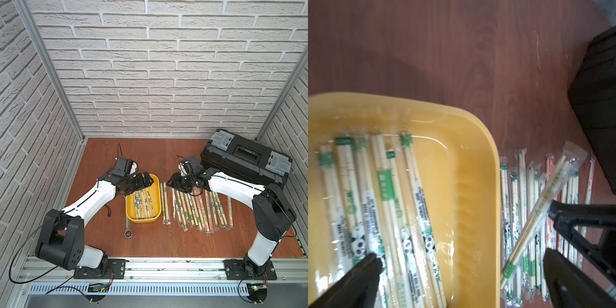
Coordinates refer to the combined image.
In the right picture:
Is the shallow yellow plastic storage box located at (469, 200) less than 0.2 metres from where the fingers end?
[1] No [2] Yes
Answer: [2] Yes
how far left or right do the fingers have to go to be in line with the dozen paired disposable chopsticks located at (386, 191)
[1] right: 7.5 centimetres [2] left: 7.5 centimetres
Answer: [2] left: 7.5 centimetres
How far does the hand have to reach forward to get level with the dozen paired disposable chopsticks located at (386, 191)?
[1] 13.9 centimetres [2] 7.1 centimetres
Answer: [2] 7.1 centimetres
